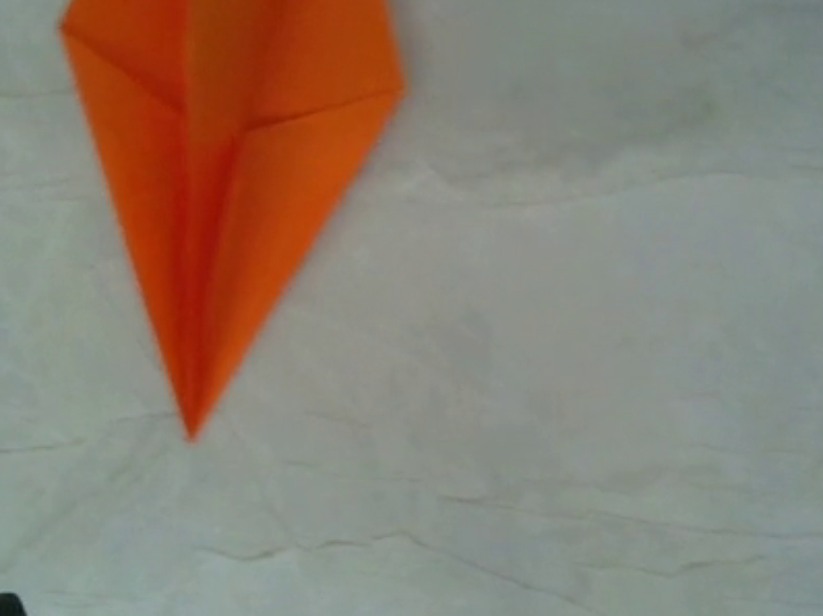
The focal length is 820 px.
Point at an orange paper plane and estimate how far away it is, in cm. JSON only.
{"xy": [228, 25], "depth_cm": 24.2}
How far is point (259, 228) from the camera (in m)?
0.263
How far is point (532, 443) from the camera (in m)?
0.265
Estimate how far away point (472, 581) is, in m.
0.264
